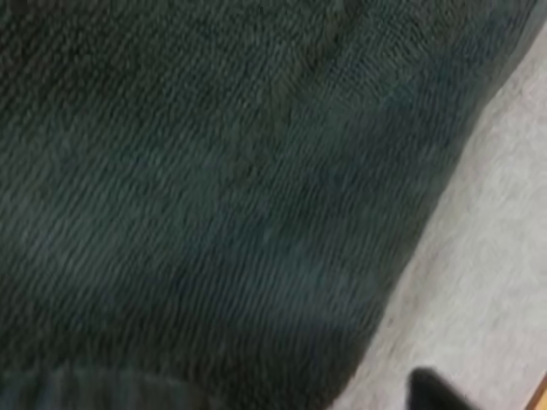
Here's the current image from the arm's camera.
Prompt: i need the depth for point (523, 98)
[m] Tell me briefly.
Response: 0.221 meters.

